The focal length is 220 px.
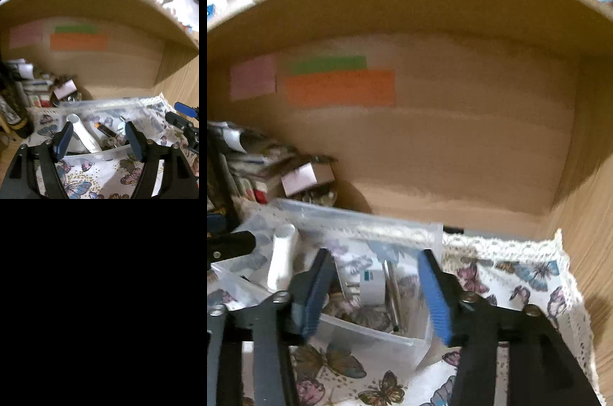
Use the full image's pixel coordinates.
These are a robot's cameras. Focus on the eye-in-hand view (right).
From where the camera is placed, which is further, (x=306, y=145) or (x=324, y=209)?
(x=306, y=145)

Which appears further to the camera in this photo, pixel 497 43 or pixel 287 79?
pixel 287 79

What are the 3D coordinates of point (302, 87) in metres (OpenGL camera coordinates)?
(-0.188, 0.214, -0.328)

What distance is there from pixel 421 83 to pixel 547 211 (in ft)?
1.077

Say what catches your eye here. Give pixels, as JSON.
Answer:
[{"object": "clear bin", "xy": [380, 339]}]

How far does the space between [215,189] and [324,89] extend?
26.0 centimetres

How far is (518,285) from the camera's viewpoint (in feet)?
0.926

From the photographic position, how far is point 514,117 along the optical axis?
31.2cm

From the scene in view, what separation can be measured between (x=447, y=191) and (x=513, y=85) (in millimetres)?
218

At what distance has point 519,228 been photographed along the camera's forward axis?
404mm

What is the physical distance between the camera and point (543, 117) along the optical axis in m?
0.300

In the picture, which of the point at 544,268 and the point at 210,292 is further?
the point at 544,268

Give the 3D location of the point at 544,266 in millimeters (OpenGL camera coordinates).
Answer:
(225, -101, -303)

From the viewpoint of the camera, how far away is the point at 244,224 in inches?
9.27

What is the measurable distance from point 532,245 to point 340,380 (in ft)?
1.112

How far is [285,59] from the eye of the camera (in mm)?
300

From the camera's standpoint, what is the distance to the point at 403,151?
37.0 centimetres

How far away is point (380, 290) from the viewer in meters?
0.231
